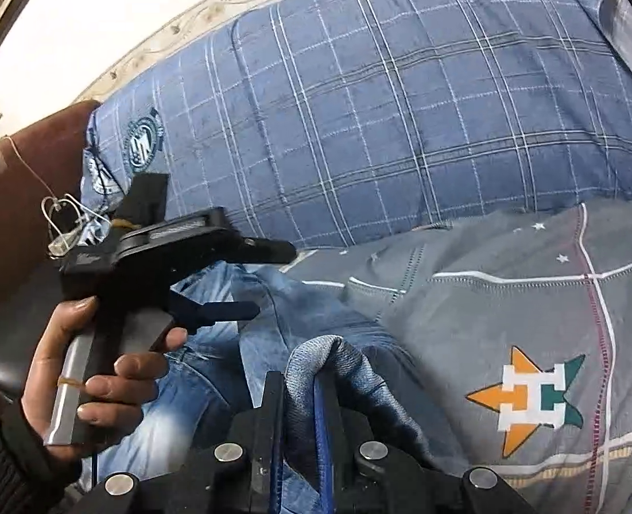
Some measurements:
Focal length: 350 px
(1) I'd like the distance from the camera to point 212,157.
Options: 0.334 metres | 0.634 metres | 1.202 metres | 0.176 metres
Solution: 0.634 metres
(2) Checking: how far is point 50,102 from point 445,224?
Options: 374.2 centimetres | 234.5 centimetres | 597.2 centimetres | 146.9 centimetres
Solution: 146.9 centimetres
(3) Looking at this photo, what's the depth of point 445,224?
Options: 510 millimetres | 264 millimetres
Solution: 510 millimetres
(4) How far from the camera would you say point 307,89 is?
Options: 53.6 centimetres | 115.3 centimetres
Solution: 53.6 centimetres
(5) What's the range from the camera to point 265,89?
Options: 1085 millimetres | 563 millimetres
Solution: 563 millimetres
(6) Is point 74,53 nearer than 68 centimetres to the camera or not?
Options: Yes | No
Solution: No
